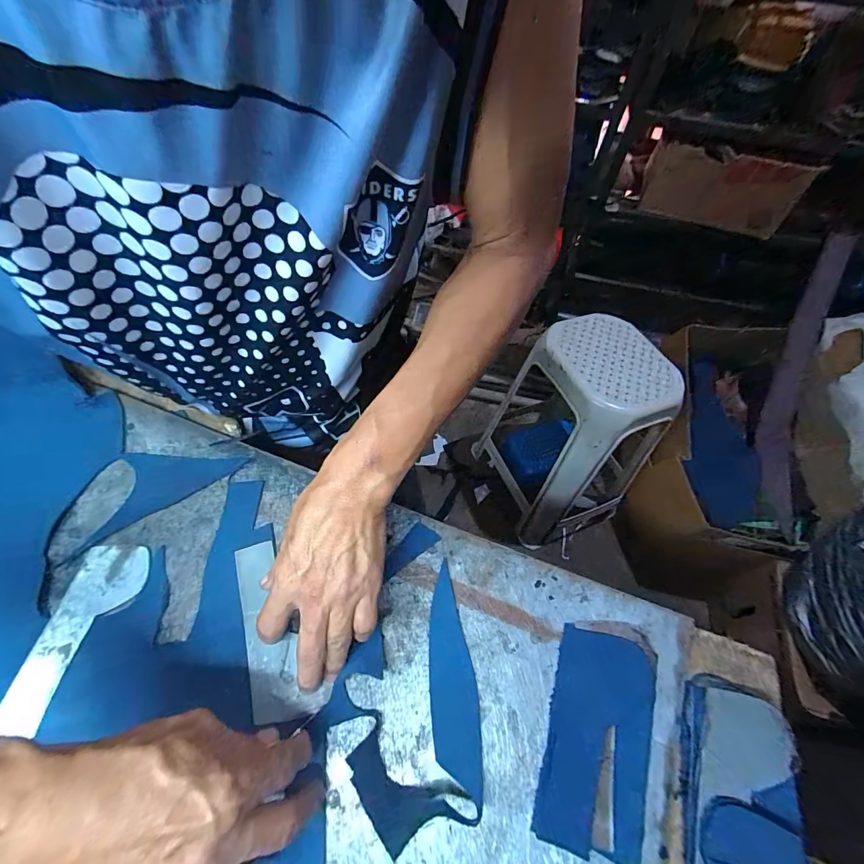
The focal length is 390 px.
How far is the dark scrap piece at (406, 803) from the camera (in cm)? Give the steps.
Edges: (367, 736), (475, 825)
True size ≈ 9.5 cm
Apparent size = √((475 − 367)² + (825 − 736)²) = 140 px
Depth = focal length × true size ÷ apparent size = 390 × 9.5 ÷ 140 = 26.5 cm
